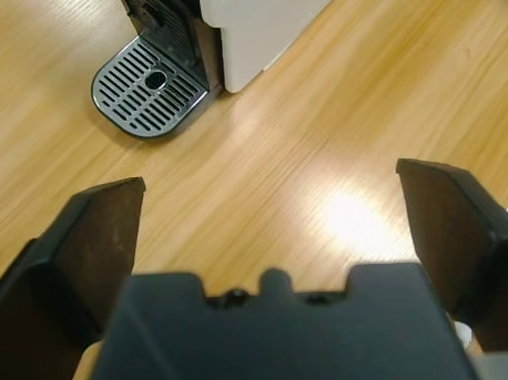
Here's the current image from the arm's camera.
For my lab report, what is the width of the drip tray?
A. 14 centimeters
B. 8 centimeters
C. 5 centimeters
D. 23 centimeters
B
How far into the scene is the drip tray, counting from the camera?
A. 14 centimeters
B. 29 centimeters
B
